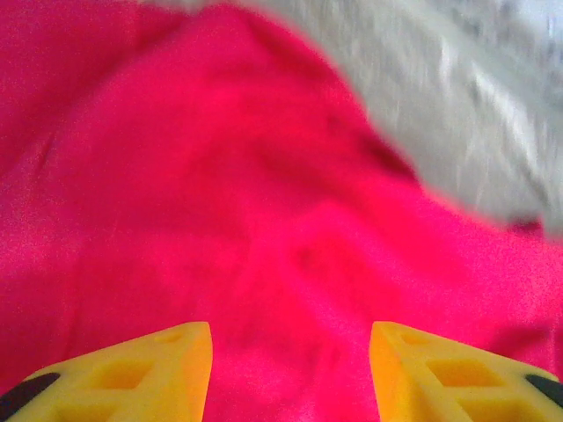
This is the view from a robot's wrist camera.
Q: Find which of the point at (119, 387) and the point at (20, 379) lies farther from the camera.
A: Of the two, the point at (119, 387) and the point at (20, 379), the farther is the point at (20, 379).
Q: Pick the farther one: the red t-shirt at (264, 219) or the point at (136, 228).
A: Of the two, the red t-shirt at (264, 219) and the point at (136, 228), the farther is the red t-shirt at (264, 219).
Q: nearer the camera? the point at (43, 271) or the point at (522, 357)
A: Of the point at (43, 271) and the point at (522, 357), nearest the camera position is the point at (43, 271).
